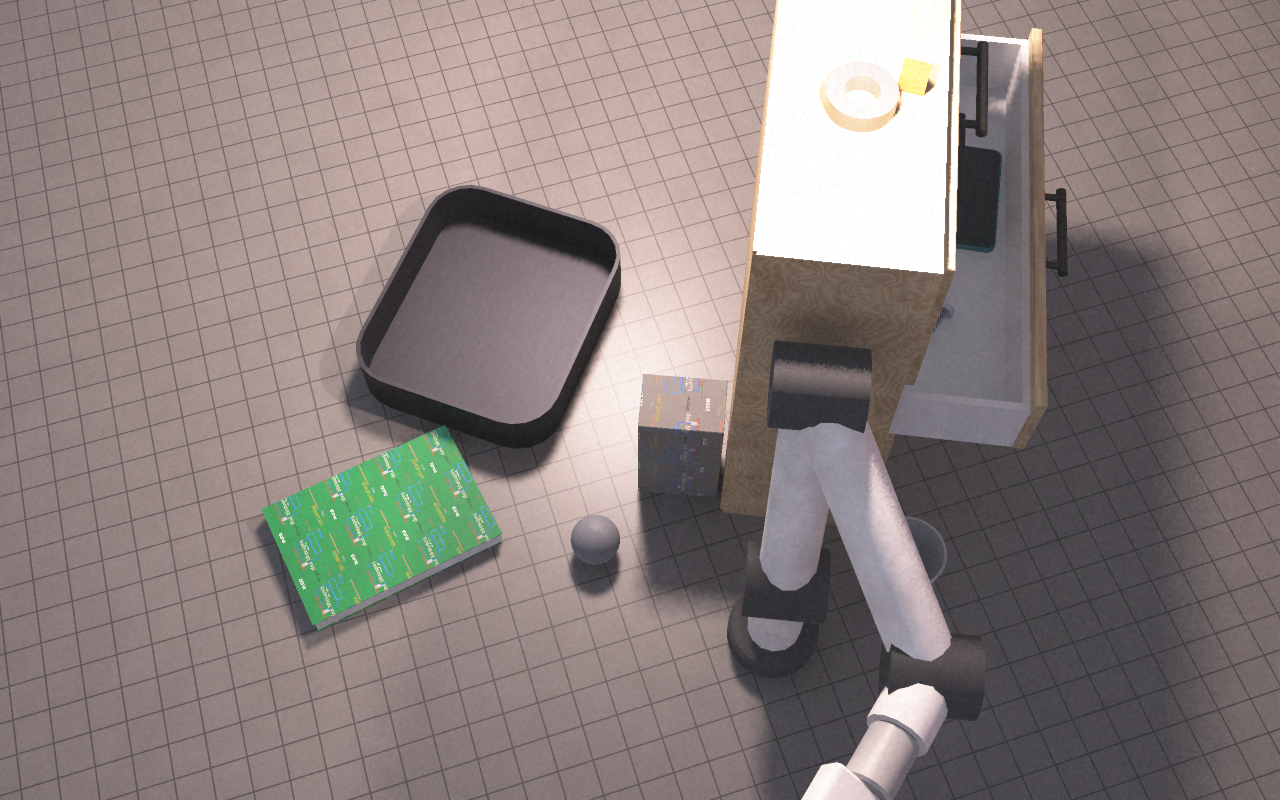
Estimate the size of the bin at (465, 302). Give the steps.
True size ≈ 27.3 cm
Endpoints: (394, 270), (589, 358)
Size in the image = √((589 - 394)² + (358 - 270)²) = 214 px
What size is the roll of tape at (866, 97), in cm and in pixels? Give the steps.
True size ≈ 6.4 cm
Endpoints: (825, 89), (896, 104)
Size in the image = √((896 - 825)² + (104 - 89)²) = 73 px
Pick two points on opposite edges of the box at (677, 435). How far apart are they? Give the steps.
True size ≈ 9.2 cm
Endpoints: (638, 432), (722, 439)
Size in the image = √((722 - 638)² + (439 - 432)²) = 84 px
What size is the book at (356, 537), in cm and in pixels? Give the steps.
True size ≈ 23.2 cm
Endpoints: (289, 570), (474, 481)
Size in the image = √((474 - 289)² + (570 - 481)²) = 205 px
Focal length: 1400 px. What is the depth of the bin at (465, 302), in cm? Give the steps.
Depth = focal length · true size / size in the image = 1400 · 27.3 / 214 = 178.6 cm
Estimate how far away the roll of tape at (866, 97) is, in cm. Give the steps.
Depth = focal length · true size / size in the image = 1400 · 6.4 / 73 = 122.7 cm
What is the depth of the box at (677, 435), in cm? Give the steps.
Depth = focal length · true size / size in the image = 1400 · 9.2 / 84 = 153.3 cm
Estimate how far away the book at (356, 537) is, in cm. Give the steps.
Depth = focal length · true size / size in the image = 1400 · 23.2 / 205 = 158.4 cm
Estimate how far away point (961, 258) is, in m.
1.557
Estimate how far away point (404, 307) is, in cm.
178.7
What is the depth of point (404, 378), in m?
1.738
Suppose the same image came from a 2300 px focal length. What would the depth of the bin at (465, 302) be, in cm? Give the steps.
Depth = focal length · true size / size in the image = 2300 · 27.3 / 214 = 293.4 cm
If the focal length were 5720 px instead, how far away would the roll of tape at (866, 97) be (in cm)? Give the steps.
Depth = focal length · true size / size in the image = 5720 · 6.4 / 73 = 501.5 cm
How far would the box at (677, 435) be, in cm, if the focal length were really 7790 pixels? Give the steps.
Depth = focal length · true size / size in the image = 7790 · 9.2 / 84 = 853.2 cm
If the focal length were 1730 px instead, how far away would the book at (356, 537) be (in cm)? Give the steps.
Depth = focal length · true size / size in the image = 1730 · 23.2 / 205 = 195.8 cm
